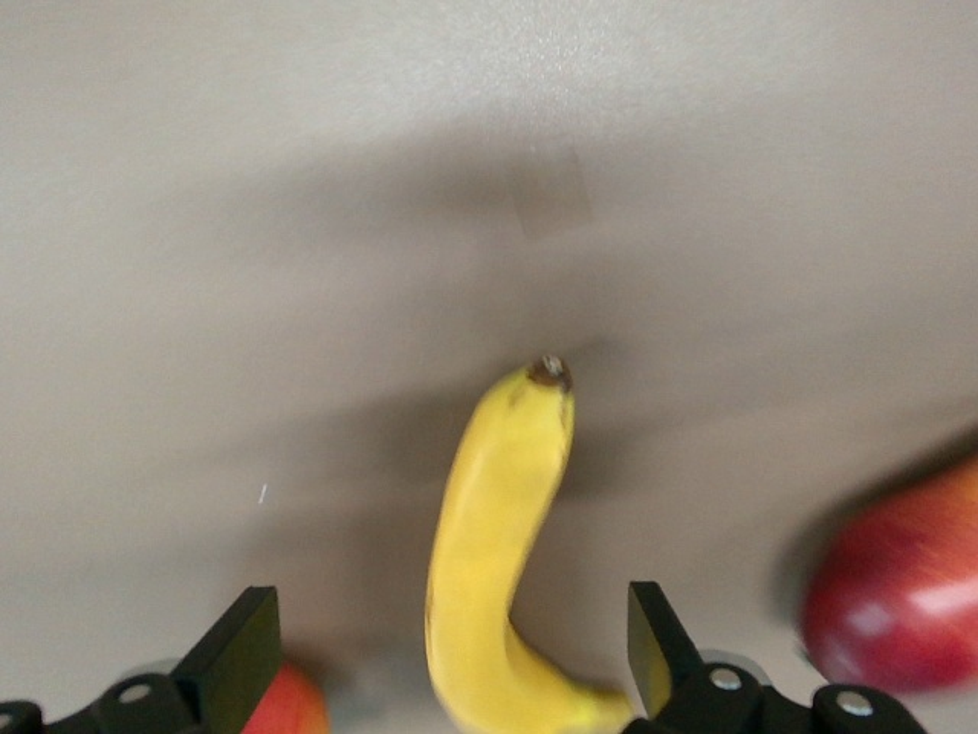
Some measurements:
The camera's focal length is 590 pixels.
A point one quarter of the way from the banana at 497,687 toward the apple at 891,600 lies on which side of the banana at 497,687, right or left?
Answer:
right
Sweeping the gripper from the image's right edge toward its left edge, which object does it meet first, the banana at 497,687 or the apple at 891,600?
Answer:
the apple
